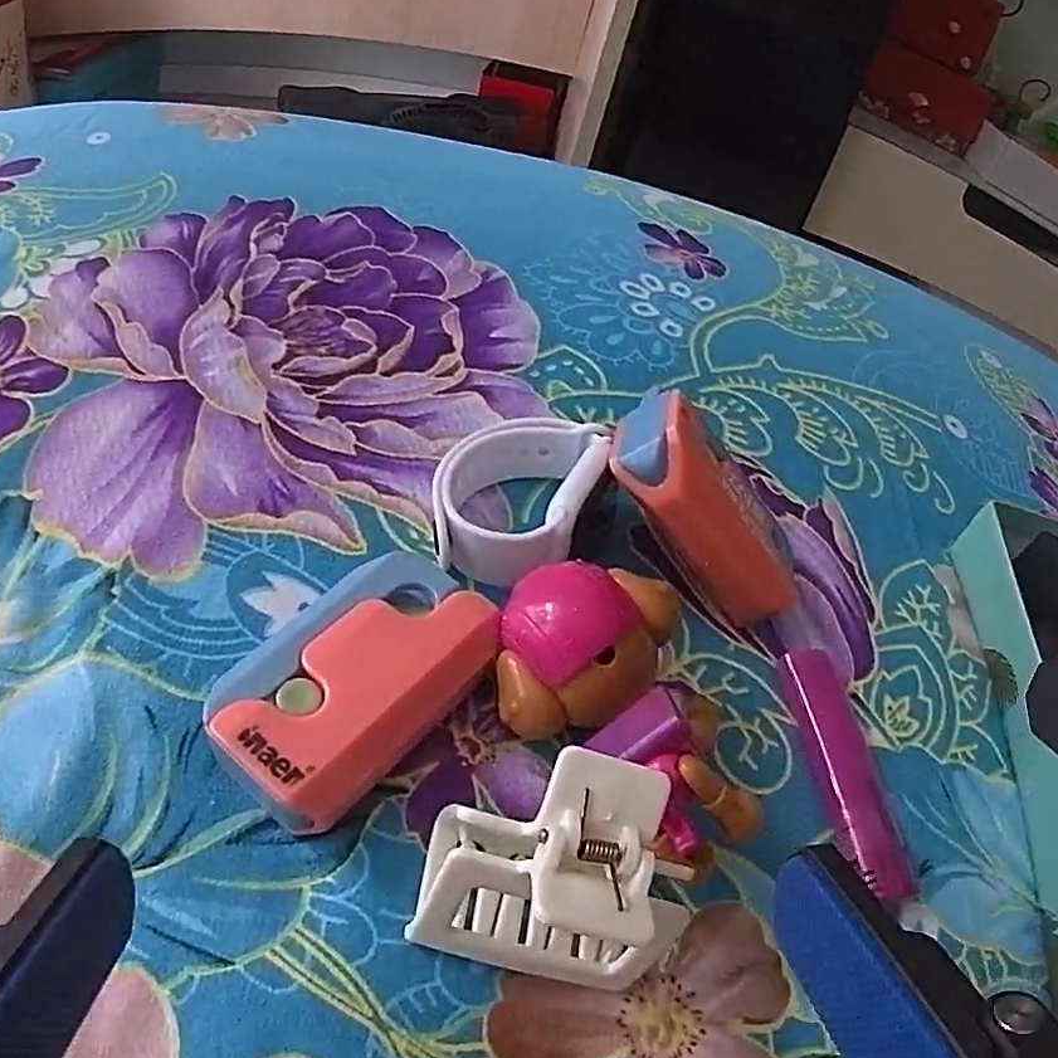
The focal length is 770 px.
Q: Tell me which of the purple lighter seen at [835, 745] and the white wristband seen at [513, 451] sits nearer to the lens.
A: purple lighter
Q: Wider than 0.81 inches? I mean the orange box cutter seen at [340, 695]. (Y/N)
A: Y
